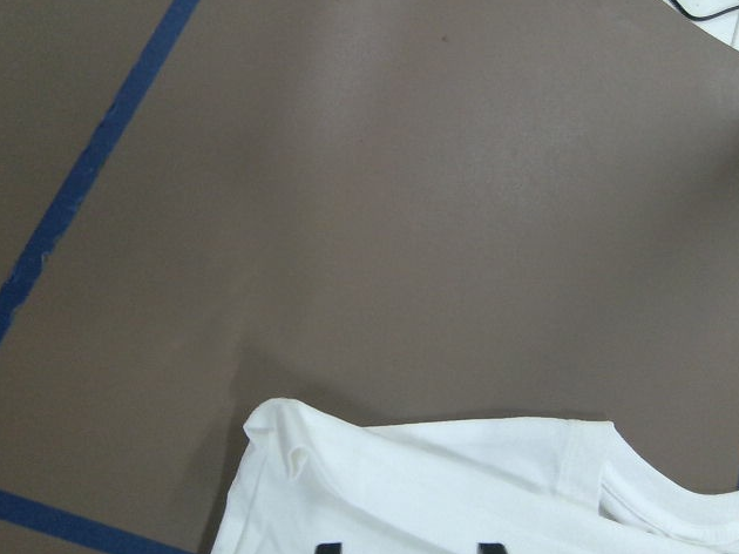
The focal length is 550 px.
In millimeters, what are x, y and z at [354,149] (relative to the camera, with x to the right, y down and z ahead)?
(-7, -63, 270)

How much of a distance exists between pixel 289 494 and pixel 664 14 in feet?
1.207

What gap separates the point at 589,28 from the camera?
33.0cm

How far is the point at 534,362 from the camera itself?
0.287 m

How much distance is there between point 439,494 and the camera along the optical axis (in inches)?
10.13

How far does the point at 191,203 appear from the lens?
0.241 metres

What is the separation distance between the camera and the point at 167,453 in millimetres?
225

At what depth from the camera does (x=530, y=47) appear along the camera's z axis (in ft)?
1.030

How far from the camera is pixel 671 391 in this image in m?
0.314

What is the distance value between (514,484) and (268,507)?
0.402 feet

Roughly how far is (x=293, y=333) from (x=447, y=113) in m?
0.142

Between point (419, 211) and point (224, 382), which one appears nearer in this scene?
point (224, 382)

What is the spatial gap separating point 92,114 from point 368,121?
0.125m

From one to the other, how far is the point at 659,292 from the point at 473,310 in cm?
12.5

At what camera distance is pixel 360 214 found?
26.6cm

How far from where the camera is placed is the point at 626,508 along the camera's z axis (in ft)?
0.958

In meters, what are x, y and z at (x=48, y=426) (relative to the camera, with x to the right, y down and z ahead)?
(-0.125, 0.058, 0.213)

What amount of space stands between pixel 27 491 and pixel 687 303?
35.0 centimetres

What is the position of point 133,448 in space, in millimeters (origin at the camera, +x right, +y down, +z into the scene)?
(-96, 70, 221)

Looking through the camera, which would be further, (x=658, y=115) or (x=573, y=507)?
(x=658, y=115)

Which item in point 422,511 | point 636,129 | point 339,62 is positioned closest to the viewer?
point 422,511

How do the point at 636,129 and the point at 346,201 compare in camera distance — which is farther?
the point at 636,129

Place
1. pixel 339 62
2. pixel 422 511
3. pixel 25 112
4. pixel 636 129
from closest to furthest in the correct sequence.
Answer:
1. pixel 25 112
2. pixel 422 511
3. pixel 339 62
4. pixel 636 129
